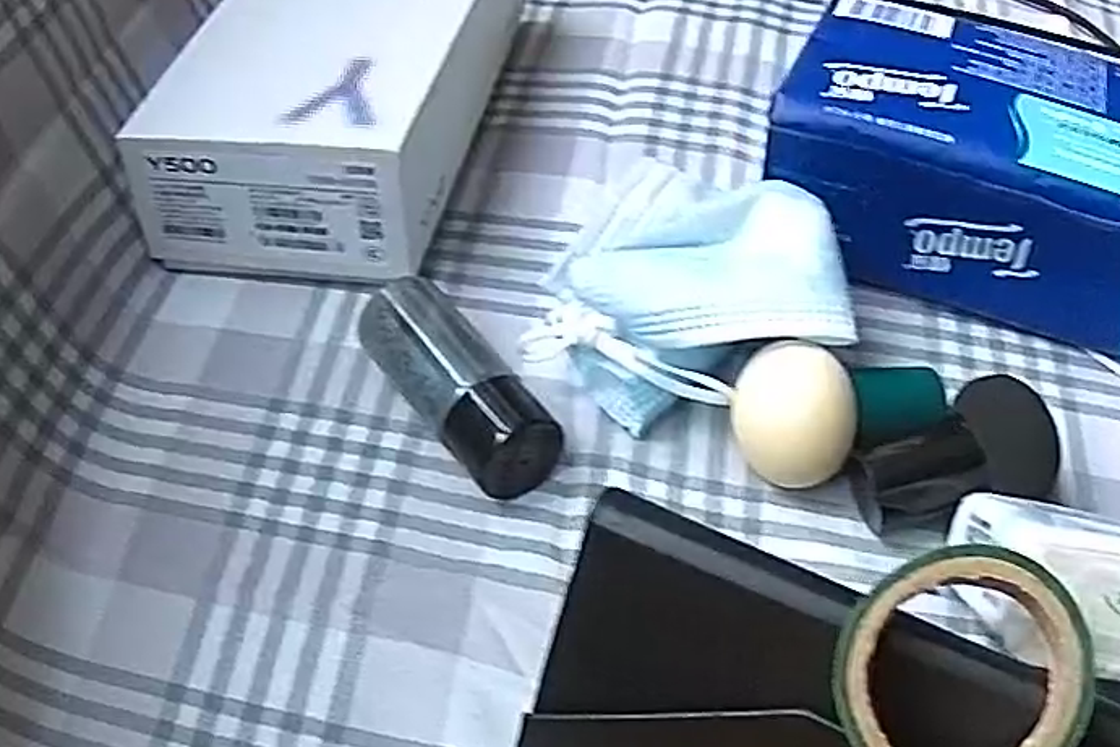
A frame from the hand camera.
Q1. False or true: the beige ball is not smaller than the blue tissue box seen at <1043, 187> in real life?
A1. false

Q2. Cropping away the half of the image without the blue tissue box seen at <1043, 187>, which half would be kept, left or right?
A2. right

Q3. If the hand sits mid-frame, which side of it, right or left, has more room to spare because of the beige ball?
A3. left

Q4. Which of the mask or the beige ball has the larger y coordinate if y increases downward in the image?
A4. the beige ball

Q5. If you had to point to where the beige ball is, would you point right or left of centre?
A5. right

Q6. Which one is the better candidate to cover up the other by being placed over it, the blue tissue box seen at <1043, 187> or the beige ball?
A6. the blue tissue box

